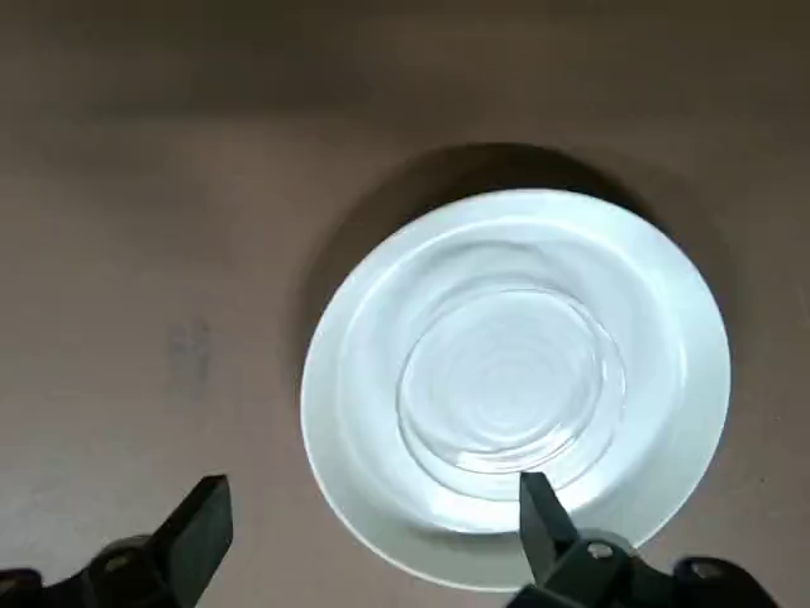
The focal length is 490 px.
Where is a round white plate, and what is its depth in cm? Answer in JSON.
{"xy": [504, 272], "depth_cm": 21.2}
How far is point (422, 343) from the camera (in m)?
0.218
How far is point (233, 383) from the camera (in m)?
0.223
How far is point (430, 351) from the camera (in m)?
0.220
